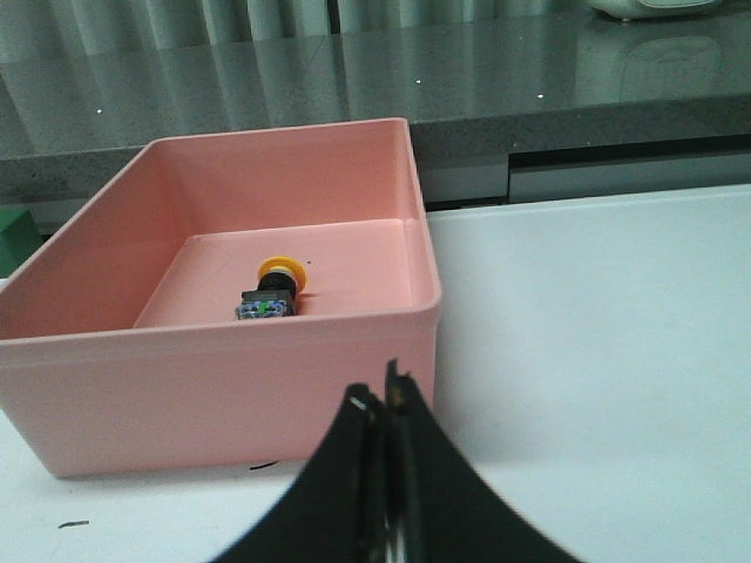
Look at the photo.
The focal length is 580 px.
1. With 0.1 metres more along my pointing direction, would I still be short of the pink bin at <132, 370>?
yes
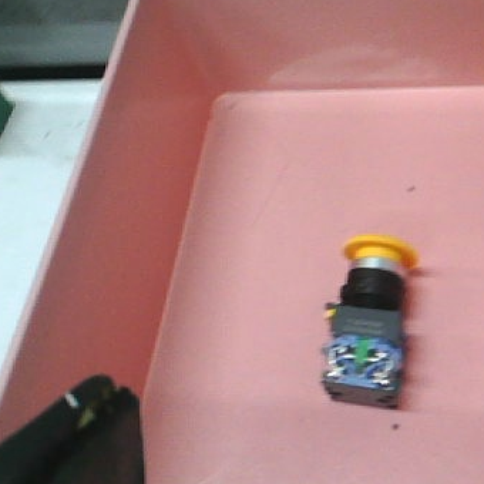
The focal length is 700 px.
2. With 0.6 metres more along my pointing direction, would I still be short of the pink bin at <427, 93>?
no
